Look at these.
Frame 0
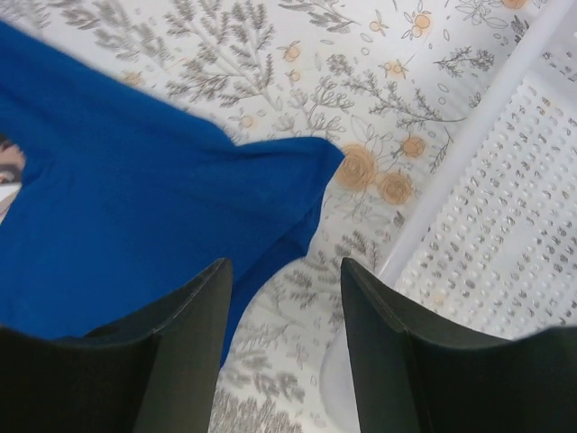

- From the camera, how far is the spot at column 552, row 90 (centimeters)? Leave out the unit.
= 31.0
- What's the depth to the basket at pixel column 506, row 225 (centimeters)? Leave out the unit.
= 31.4
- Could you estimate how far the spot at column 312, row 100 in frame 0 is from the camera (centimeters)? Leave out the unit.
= 29.4
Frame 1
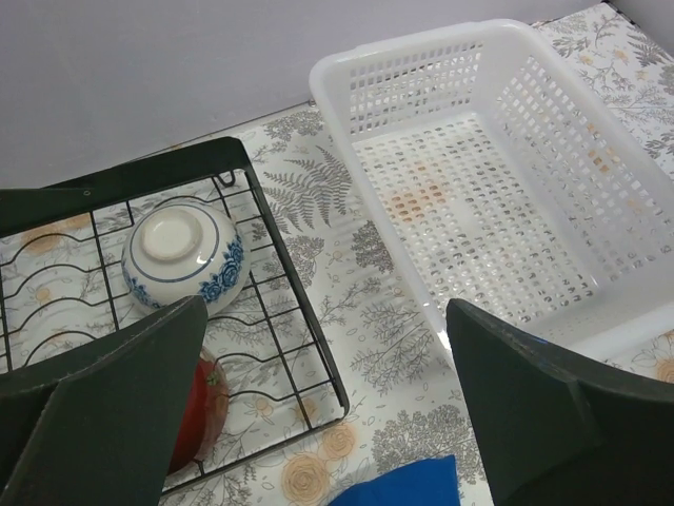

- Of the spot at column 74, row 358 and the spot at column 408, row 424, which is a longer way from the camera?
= spot at column 408, row 424
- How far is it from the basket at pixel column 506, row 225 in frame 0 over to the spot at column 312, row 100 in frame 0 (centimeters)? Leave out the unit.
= 20.4
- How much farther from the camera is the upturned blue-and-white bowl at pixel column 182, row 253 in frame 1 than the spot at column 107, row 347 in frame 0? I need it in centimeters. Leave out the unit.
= 28.7
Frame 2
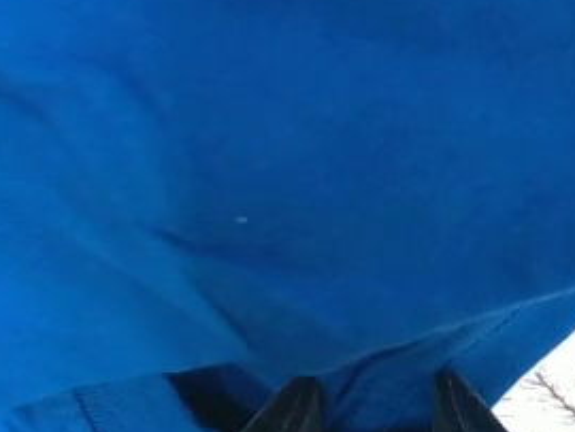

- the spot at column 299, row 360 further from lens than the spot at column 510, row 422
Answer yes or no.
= No.
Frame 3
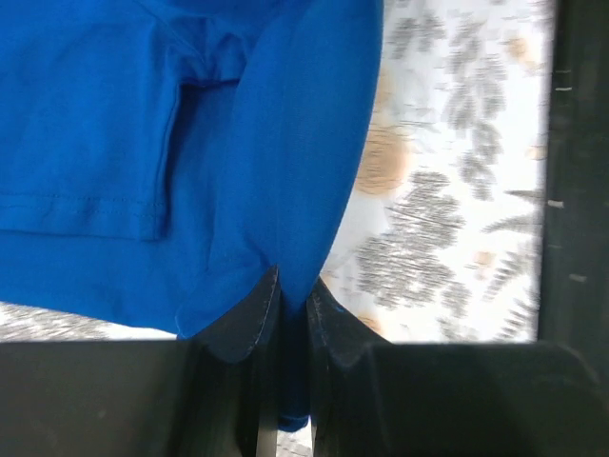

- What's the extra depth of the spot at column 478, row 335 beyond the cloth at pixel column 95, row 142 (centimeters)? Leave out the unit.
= 5.0
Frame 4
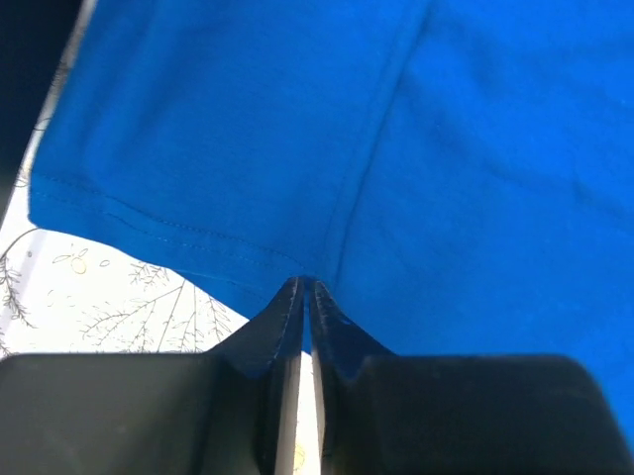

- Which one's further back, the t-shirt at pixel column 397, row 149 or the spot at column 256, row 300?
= spot at column 256, row 300
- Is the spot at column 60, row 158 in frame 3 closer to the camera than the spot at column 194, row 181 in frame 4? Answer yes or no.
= No.
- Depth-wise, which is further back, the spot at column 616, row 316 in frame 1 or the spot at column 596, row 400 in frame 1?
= spot at column 616, row 316 in frame 1
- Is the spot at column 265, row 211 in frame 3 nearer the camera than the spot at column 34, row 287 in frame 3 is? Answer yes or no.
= Yes.
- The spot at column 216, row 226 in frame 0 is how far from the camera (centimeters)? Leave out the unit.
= 27.5
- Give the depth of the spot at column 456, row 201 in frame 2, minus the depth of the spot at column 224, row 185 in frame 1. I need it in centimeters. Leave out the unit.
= -34.8
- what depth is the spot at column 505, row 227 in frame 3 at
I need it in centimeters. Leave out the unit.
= 22.9
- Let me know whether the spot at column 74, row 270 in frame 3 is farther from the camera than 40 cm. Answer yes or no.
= No.
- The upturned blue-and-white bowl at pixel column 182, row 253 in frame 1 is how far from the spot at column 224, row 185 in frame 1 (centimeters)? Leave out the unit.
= 14.0
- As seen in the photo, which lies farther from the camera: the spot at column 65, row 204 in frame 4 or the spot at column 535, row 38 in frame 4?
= spot at column 65, row 204 in frame 4
